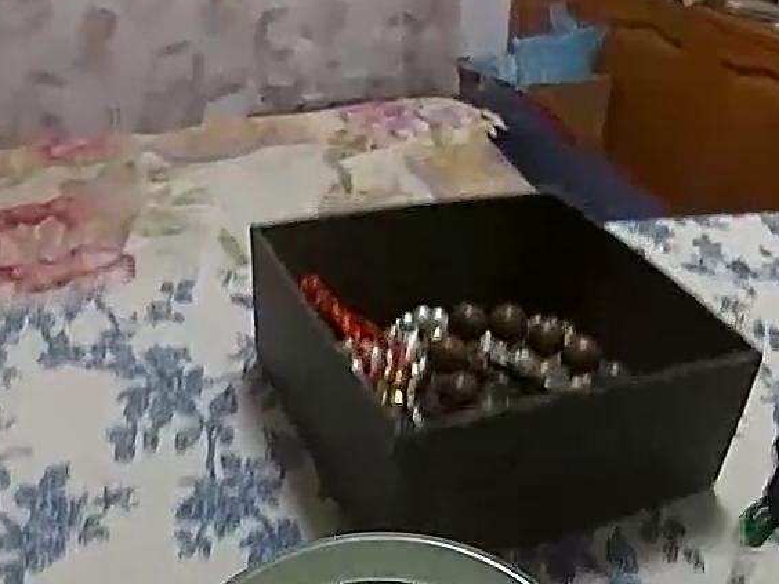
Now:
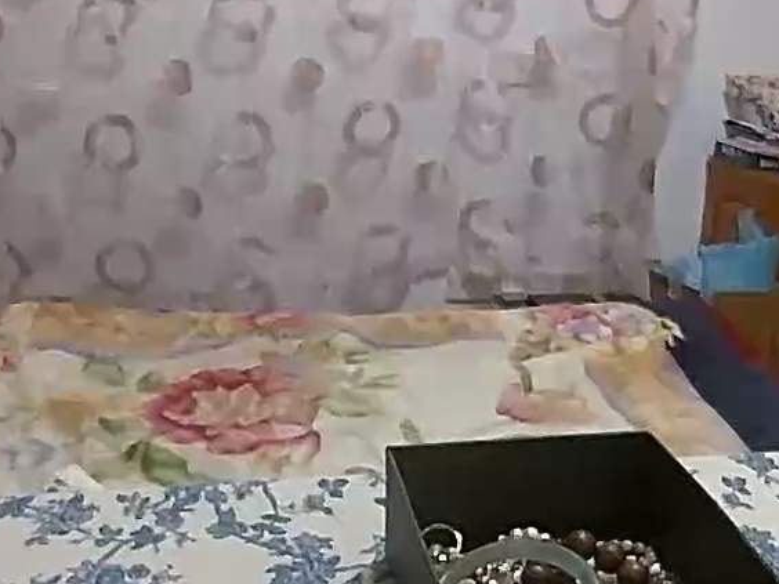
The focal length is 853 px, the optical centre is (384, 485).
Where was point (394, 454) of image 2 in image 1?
[265, 236]
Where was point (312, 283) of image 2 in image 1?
[105, 111]
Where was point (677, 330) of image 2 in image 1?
[498, 121]
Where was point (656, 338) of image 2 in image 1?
[477, 130]
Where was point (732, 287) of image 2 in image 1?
[547, 79]
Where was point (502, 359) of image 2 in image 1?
[317, 162]
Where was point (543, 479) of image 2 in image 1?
[434, 253]
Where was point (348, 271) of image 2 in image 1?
[141, 93]
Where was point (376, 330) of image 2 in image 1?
[180, 146]
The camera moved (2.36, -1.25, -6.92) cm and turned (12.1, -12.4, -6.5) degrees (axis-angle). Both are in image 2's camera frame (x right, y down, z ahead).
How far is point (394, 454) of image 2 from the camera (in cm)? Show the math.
In image 1: (265, 236)
Lens distortion: too large to triangulate
Depth by eye ≈ 37.1 cm
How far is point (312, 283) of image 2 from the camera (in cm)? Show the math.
In image 1: (105, 111)
Lens distortion: too large to triangulate
Depth by eye ≈ 218.2 cm
